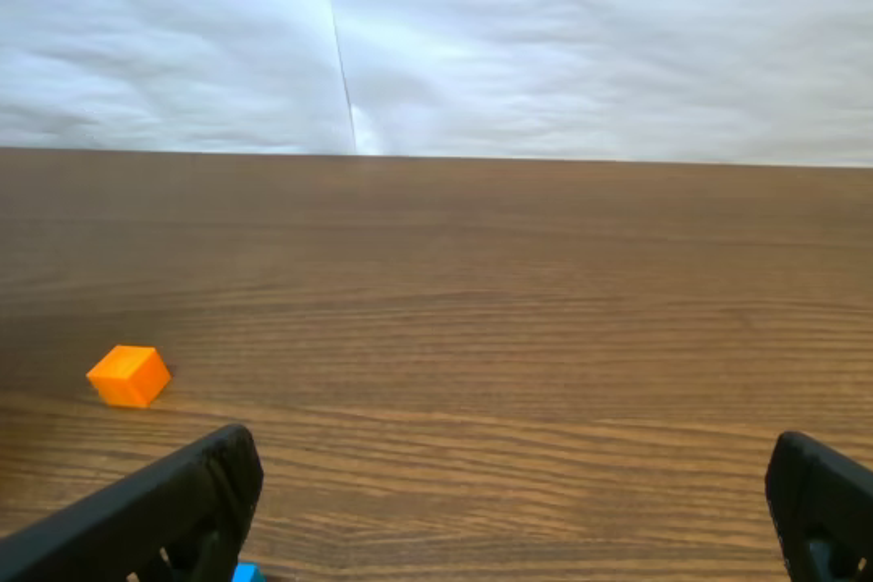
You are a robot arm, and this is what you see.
Measured sideways from the fingers, the position of the orange cube seen at (130, 377) is 0.23 m to the left.
The orange cube seen at (130, 377) lies at roughly 0.31 m from the camera.
